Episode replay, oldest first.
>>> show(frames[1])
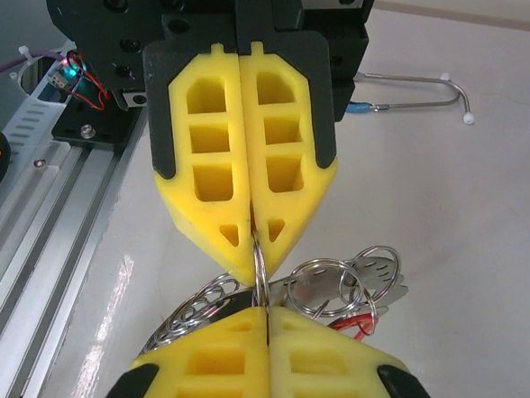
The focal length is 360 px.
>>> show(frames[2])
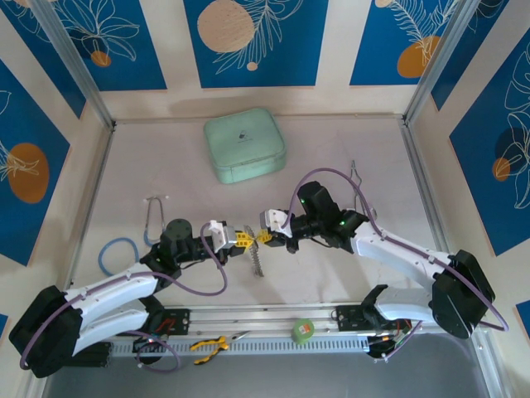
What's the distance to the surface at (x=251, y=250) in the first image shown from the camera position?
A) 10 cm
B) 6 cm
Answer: A
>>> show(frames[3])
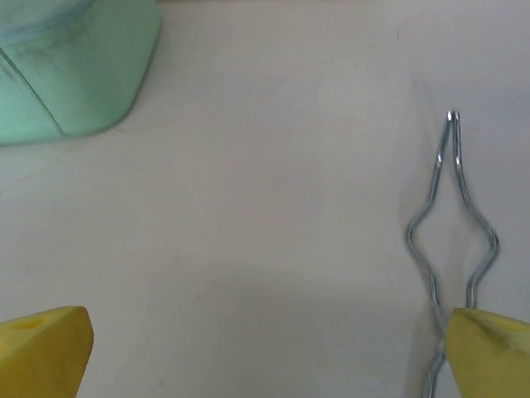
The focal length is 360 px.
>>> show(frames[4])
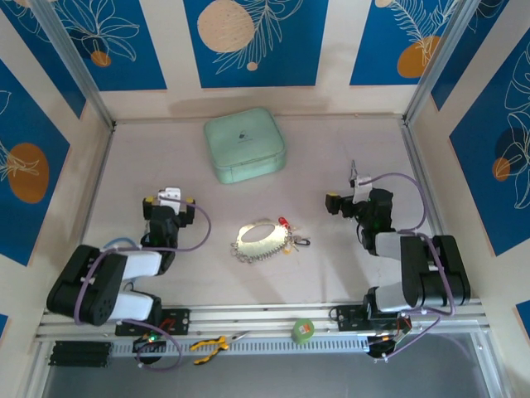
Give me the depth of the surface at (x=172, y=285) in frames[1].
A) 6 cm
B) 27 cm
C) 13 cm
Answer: B
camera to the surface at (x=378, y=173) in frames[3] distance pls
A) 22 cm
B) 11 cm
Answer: A
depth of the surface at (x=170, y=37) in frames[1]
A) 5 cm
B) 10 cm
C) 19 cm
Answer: B
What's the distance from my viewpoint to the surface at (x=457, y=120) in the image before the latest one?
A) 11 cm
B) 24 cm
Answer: B
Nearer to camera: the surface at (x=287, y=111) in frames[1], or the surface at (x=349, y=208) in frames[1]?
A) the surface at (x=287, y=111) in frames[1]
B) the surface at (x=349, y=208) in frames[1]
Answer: A
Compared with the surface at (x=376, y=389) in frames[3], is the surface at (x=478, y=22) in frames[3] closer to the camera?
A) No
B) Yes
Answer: A
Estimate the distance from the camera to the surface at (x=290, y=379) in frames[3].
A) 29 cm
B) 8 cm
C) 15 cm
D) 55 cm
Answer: C
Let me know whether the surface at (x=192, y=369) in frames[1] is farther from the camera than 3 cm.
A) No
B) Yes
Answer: B
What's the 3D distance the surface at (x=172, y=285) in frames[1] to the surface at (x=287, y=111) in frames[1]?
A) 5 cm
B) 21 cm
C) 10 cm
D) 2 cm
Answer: B
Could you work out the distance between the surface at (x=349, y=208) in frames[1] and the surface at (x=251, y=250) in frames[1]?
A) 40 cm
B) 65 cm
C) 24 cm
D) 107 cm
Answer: C
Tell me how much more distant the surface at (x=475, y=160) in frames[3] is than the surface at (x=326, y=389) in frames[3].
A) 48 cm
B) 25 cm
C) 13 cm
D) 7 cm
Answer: D
